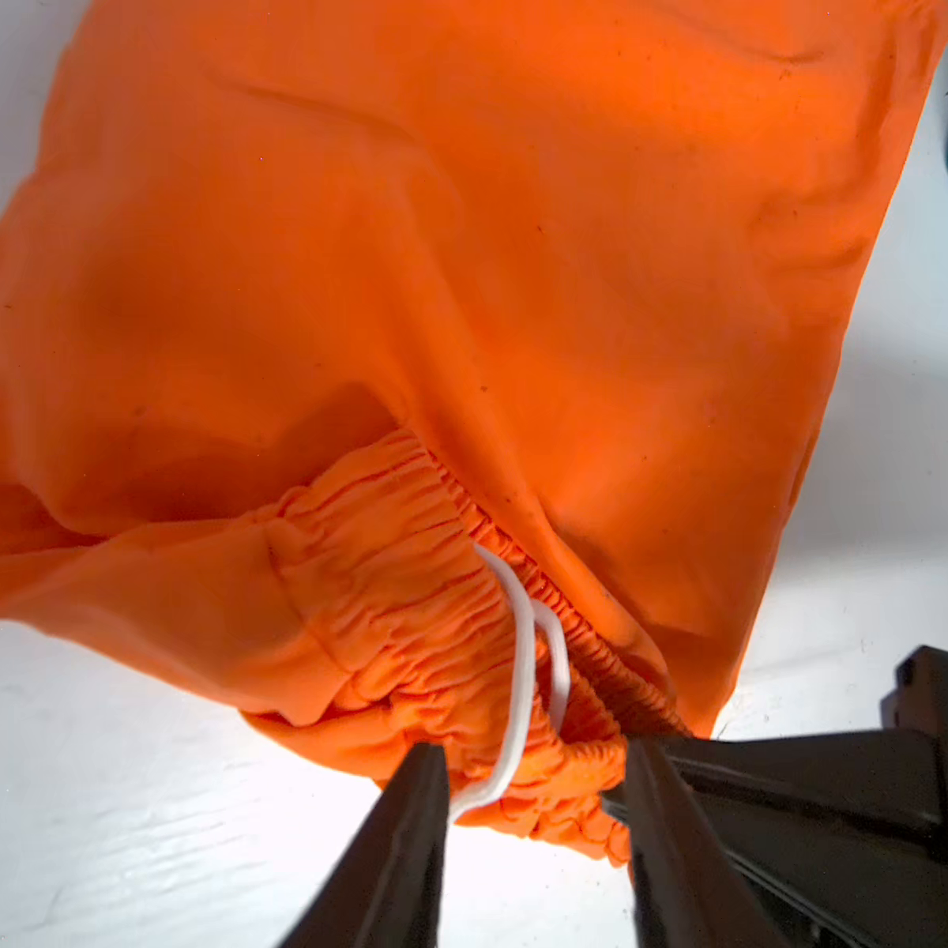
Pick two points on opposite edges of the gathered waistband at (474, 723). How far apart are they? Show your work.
Real size ≈ 12.5 cm
Edge pixels: (268, 512), (601, 854)
Apparent size = sqrt((601 - 268)^2 + (854 - 512)^2) = 477 px
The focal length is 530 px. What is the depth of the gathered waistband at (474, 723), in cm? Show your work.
Distance = focal length * real size / apparent size = 530 * 12.5 / 477 = 13.9 cm
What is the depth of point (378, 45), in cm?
15.6
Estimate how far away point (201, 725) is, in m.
0.143
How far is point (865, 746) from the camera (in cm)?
13.1
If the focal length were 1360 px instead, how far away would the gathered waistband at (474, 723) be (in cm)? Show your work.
Distance = focal length * real size / apparent size = 1360 * 12.5 / 477 = 35.6 cm
